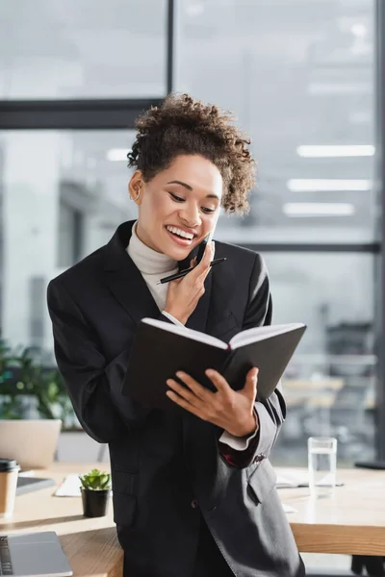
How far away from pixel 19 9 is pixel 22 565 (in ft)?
12.7

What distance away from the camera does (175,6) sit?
14.7 ft

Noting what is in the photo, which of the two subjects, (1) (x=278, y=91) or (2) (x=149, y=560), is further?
(1) (x=278, y=91)

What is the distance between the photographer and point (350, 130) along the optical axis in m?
4.30

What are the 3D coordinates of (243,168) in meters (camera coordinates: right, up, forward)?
(0.11, 0.26, 1.73)

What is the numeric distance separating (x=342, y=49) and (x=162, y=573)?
138 inches

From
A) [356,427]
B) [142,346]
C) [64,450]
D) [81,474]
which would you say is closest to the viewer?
[142,346]

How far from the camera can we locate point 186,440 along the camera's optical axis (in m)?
1.55

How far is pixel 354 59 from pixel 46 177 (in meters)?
1.82

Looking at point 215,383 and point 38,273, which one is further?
point 38,273

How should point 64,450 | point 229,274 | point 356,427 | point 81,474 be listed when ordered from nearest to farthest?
point 229,274
point 81,474
point 64,450
point 356,427

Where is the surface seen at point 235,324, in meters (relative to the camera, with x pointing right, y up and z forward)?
(0.09, -0.07, 1.62)

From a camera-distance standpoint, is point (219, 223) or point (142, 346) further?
point (219, 223)

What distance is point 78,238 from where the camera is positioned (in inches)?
173

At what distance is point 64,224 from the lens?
14.5ft

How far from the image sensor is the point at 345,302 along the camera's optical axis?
4.20 m

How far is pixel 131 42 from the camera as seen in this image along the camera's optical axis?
14.8 ft

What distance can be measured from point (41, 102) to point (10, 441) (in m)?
2.54

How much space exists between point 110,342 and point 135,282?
0.15 metres

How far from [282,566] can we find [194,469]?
268mm

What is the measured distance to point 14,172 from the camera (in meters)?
4.48

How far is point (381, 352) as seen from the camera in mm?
4145

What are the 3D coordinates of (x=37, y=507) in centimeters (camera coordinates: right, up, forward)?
(-40, -56, 203)
